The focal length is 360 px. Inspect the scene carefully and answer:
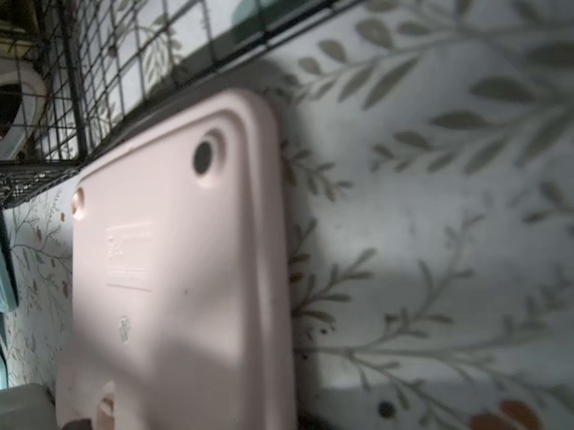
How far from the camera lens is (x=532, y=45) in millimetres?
63

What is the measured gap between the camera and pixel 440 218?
0.235 ft

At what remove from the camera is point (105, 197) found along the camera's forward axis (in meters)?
0.11

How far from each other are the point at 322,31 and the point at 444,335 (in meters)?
0.06

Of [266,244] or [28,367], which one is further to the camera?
[28,367]

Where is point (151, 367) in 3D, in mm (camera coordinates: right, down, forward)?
(-37, 39, 92)

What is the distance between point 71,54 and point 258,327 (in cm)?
15.5

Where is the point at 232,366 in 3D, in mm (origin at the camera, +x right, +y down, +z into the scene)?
(-12, 30, 75)

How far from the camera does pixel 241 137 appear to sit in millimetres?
78

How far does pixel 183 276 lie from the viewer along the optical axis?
0.09m

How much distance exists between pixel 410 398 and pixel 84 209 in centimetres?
11.2

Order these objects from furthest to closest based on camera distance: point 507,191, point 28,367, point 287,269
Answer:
1. point 28,367
2. point 287,269
3. point 507,191

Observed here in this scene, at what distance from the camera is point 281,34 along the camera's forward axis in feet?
0.28

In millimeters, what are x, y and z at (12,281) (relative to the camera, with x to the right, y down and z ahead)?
(-279, 63, 311)

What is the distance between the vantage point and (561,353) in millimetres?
64

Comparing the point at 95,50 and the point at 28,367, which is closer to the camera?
the point at 95,50

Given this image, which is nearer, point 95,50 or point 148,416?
point 148,416

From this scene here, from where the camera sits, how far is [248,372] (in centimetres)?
7.4

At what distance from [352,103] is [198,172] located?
35 mm

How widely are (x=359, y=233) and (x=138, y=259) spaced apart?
0.198 ft

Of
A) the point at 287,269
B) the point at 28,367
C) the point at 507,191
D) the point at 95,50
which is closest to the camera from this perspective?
the point at 507,191

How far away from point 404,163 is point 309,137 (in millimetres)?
21

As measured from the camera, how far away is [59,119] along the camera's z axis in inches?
6.66
